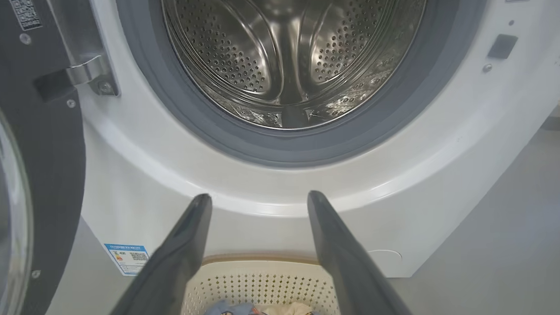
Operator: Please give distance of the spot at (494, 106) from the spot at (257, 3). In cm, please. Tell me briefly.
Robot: About 39.9 cm, straight-line.
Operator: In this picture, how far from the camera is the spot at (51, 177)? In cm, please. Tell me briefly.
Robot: Somewhere near 18.5 cm.
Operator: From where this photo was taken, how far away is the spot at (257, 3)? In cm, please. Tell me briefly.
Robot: 45.3 cm.
